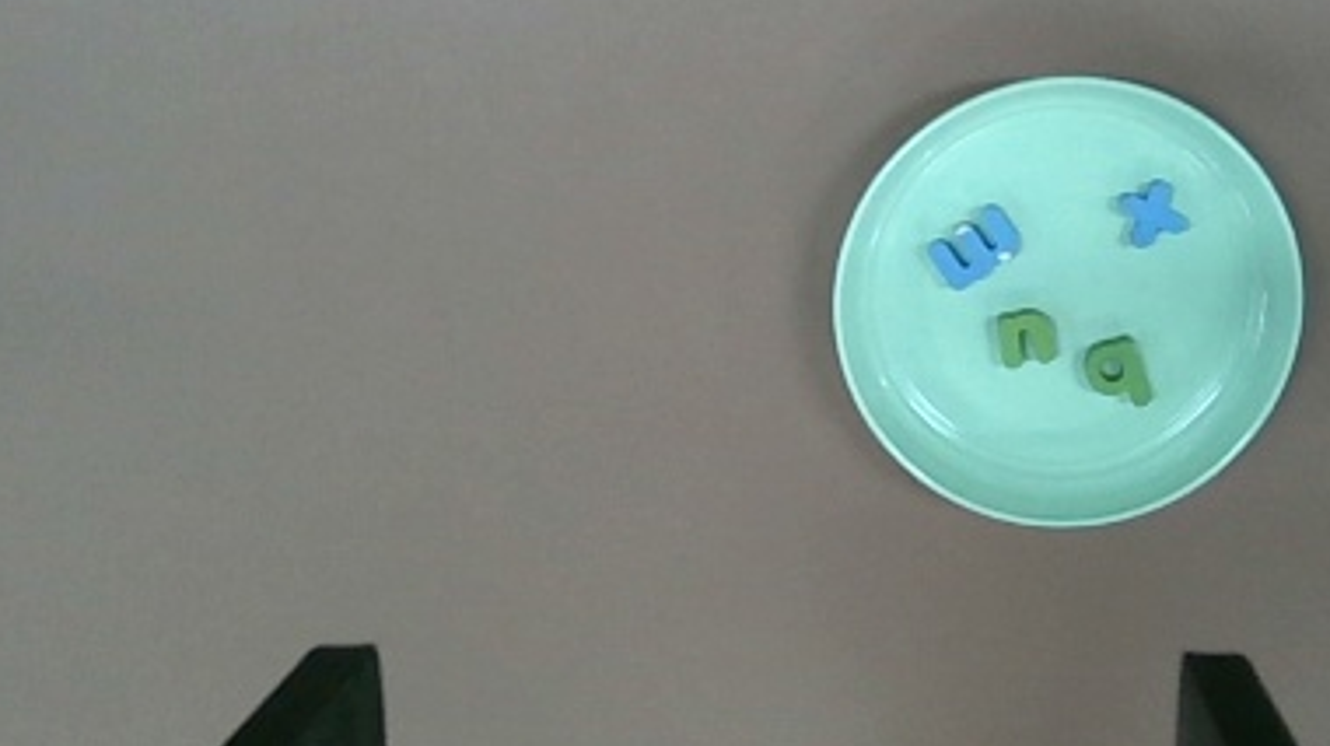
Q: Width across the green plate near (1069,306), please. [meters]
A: 0.200
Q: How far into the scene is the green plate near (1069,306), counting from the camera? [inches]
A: 23.7
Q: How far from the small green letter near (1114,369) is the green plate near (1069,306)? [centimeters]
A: 3.5
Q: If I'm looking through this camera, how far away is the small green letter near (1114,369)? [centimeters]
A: 60.4
